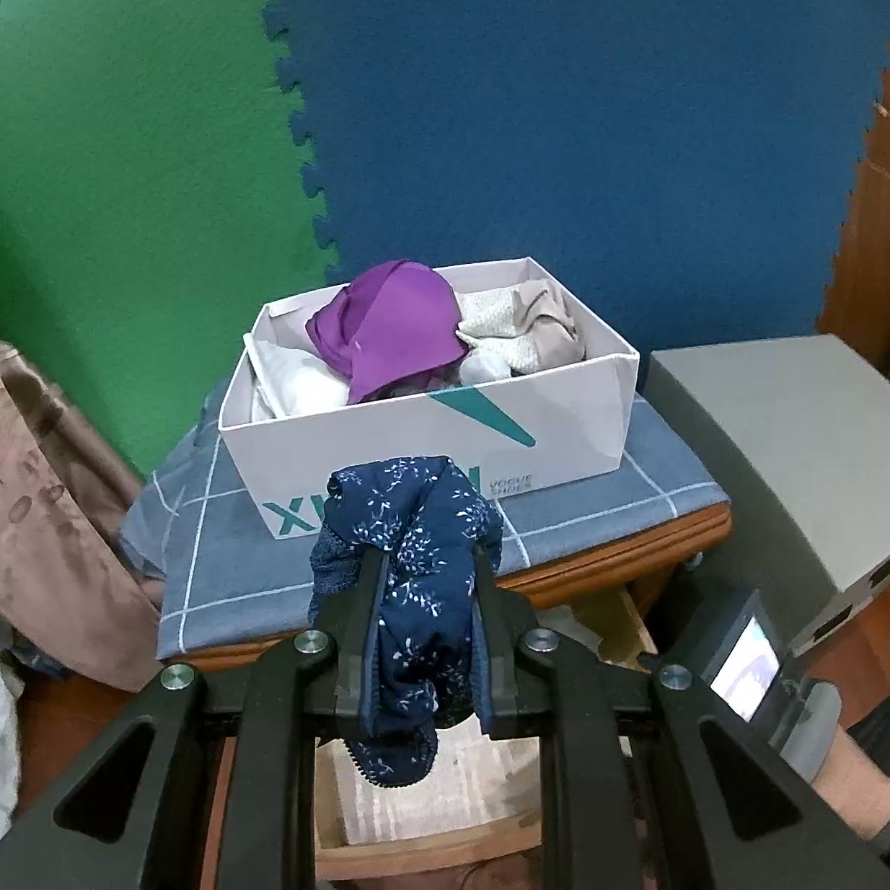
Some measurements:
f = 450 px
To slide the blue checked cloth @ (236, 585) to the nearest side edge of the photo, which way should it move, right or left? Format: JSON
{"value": "left"}

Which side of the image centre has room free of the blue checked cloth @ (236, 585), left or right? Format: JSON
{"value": "right"}

